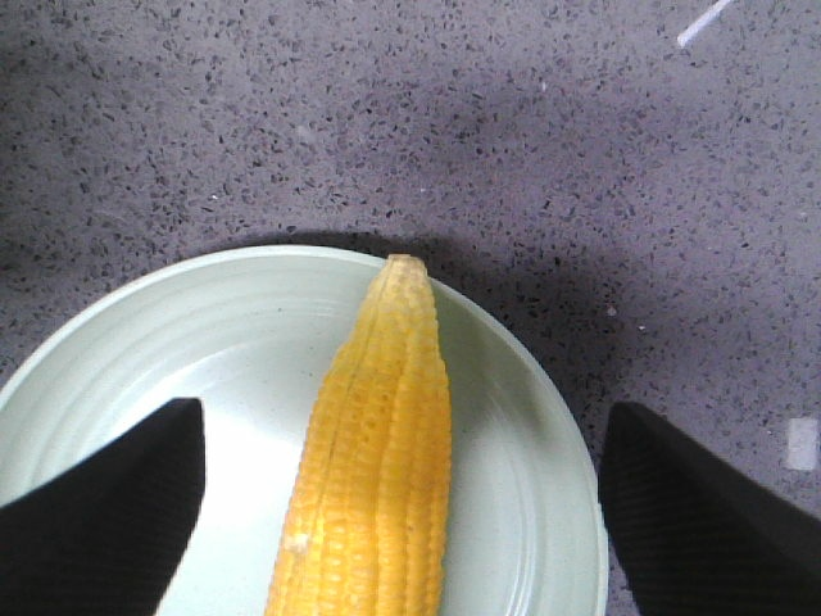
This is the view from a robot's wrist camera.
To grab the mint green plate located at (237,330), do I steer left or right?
The answer is left.
